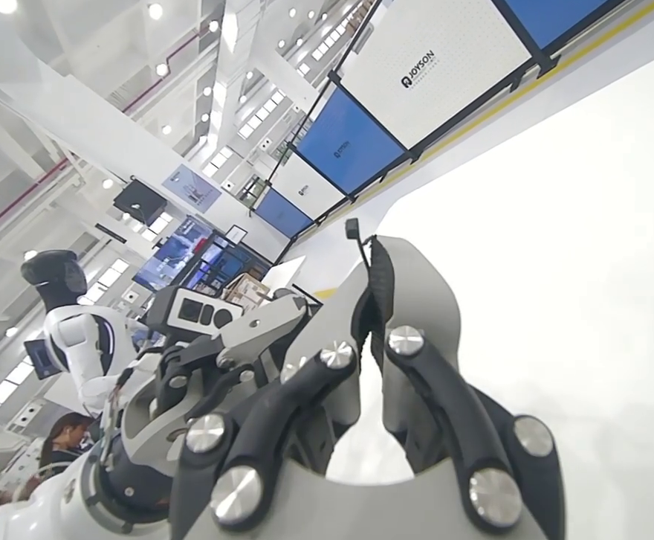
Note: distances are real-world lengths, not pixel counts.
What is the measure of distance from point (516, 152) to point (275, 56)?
240.52 inches

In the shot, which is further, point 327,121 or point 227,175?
point 227,175

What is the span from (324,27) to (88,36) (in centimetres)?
317.5

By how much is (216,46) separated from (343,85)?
3638mm

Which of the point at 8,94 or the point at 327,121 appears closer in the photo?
the point at 327,121

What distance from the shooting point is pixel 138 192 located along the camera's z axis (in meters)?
4.378

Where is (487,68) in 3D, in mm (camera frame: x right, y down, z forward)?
(1003, -1267, 1858)

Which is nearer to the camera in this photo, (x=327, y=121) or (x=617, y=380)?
(x=617, y=380)

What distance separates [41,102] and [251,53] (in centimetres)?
284.3

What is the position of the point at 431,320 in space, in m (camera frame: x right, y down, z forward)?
(0.031, 0.015, 0.094)

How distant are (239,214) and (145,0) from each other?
2556mm

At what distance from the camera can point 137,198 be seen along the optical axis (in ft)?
14.434

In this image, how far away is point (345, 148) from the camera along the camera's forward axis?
3.319 m

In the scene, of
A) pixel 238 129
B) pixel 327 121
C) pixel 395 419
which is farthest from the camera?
pixel 238 129

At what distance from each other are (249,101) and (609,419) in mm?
6478

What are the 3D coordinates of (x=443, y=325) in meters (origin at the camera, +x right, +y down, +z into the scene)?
(0.035, 0.016, 0.093)

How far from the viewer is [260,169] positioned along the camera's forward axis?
5.931m

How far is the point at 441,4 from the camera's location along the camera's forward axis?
68.65 inches

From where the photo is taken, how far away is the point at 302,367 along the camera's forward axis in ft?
0.290

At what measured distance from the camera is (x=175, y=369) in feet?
0.664

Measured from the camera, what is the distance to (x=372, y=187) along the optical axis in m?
3.732

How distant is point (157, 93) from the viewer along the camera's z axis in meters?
5.032

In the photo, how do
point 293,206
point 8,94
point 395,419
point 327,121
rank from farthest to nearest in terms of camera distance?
point 293,206
point 8,94
point 327,121
point 395,419
